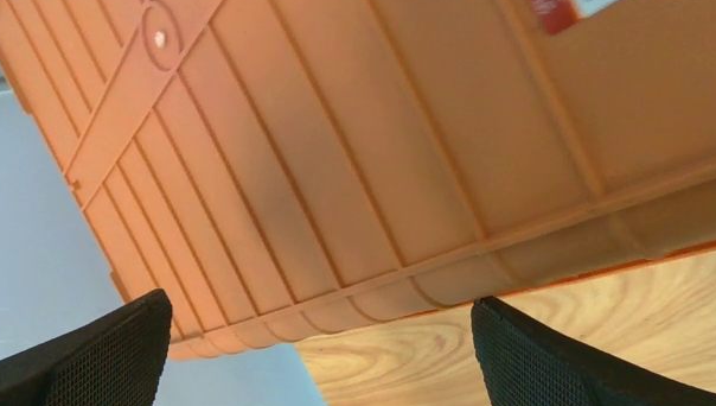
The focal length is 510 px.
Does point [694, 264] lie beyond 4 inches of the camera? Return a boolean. True
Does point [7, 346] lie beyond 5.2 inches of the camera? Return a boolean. True
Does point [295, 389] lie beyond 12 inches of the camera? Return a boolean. True
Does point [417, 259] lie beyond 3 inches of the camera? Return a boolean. True
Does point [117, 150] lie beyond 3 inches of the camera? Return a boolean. True
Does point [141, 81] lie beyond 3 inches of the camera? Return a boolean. True
